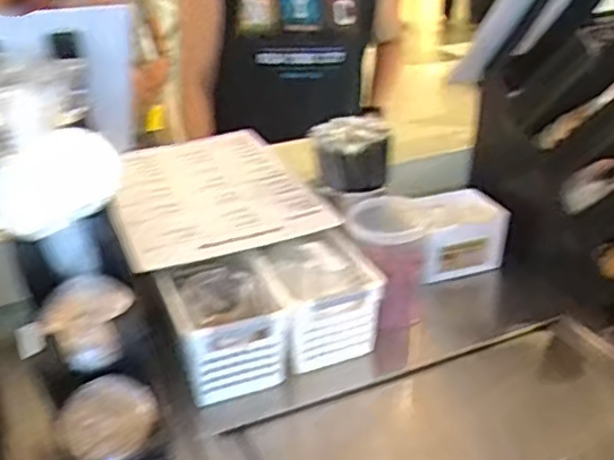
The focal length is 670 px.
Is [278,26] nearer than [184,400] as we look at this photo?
No

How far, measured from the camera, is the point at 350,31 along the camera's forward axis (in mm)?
1451

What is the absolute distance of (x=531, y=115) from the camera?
1.062 metres

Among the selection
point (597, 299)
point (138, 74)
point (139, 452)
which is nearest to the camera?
point (139, 452)

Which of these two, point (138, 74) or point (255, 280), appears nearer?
point (255, 280)

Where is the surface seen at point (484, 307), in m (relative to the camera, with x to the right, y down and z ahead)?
(0.302, 0.132, 1.140)

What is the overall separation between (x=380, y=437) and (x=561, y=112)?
56.6 cm

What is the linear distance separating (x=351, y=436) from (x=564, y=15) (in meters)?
0.706

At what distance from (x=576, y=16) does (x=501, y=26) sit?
0.362 feet

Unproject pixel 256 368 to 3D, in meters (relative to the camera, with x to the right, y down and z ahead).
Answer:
(-0.064, 0.178, 0.862)

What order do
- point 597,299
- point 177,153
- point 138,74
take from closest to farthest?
point 597,299 → point 177,153 → point 138,74

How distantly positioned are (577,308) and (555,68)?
38.6 cm

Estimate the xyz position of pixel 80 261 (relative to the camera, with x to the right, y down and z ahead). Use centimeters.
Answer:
(-24.7, 3.4, 73.8)

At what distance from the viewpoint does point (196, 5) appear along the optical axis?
4.543 feet

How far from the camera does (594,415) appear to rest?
1.020m

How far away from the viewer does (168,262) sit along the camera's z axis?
92.4 centimetres

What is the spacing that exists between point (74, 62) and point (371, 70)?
108.6 centimetres

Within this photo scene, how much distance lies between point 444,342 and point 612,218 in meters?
0.439

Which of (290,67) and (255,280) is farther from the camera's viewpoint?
(290,67)

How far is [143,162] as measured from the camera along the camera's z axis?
3.809ft

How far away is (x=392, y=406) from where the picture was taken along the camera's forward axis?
0.951 meters

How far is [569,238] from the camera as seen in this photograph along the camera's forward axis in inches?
41.06

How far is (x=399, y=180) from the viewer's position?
1.397 meters
